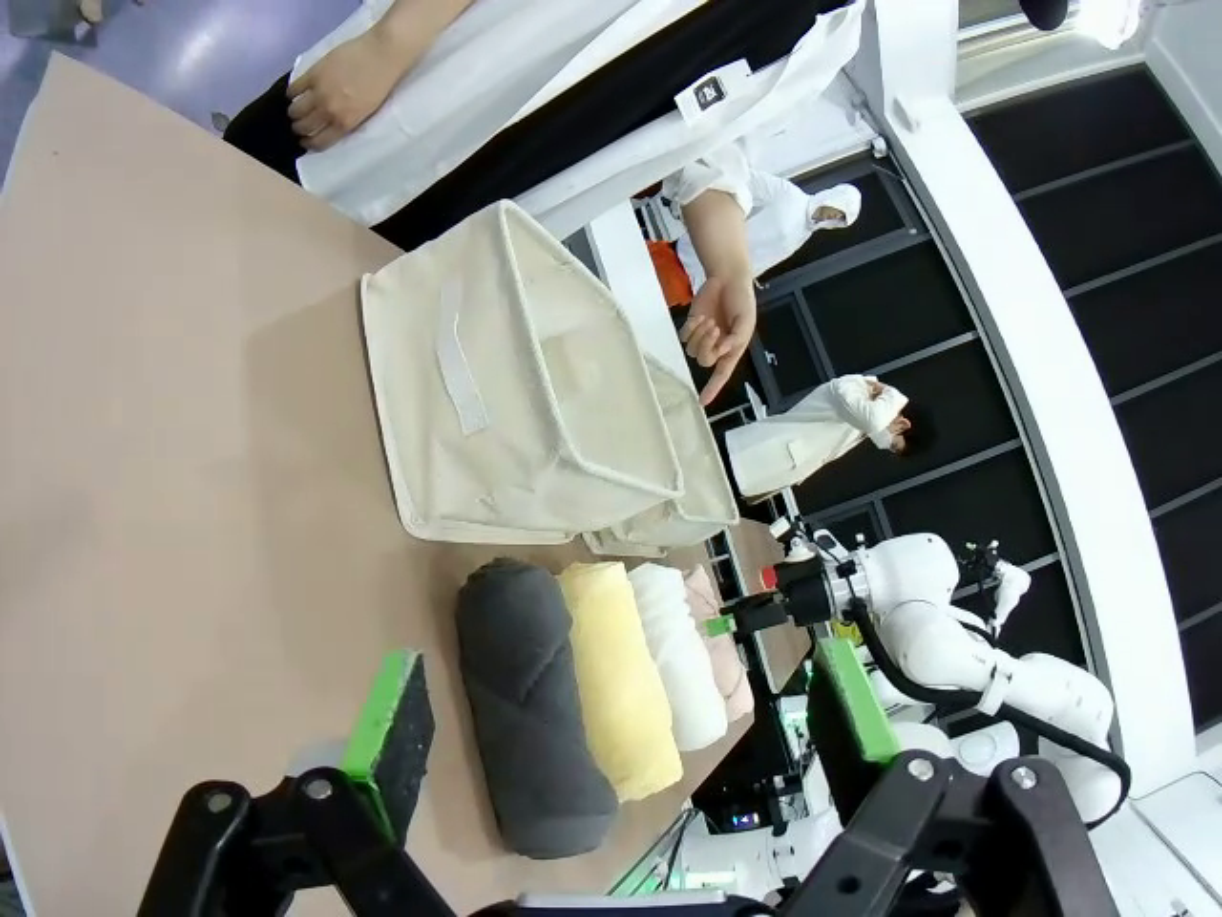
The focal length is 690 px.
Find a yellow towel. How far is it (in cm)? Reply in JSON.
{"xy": [621, 669], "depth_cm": 57.9}
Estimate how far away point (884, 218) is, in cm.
400.0
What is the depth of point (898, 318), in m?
3.963
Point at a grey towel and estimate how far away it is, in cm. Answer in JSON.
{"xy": [537, 709], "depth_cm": 42.9}
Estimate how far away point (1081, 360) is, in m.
3.387
